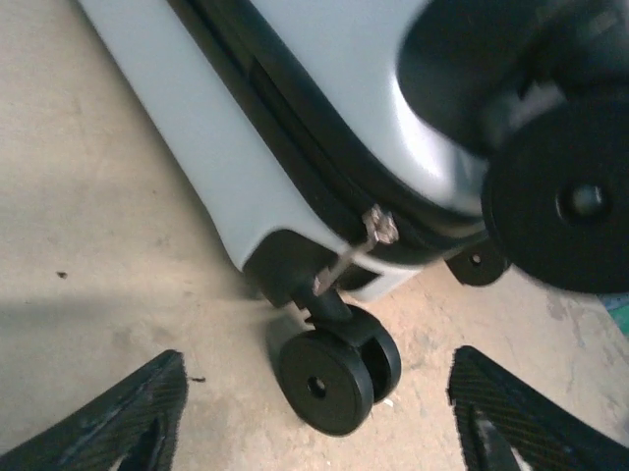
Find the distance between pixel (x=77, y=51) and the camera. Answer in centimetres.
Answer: Around 27 centimetres.
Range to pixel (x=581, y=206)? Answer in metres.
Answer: Roughly 0.10 metres from the viewpoint.
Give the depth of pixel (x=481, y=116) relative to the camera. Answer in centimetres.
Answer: Depth: 13 centimetres.
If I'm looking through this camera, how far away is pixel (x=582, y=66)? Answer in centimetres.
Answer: Maybe 10 centimetres.
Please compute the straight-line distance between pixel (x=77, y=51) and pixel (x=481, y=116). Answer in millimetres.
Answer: My estimate is 280 millimetres.
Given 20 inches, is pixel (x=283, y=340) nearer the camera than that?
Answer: Yes
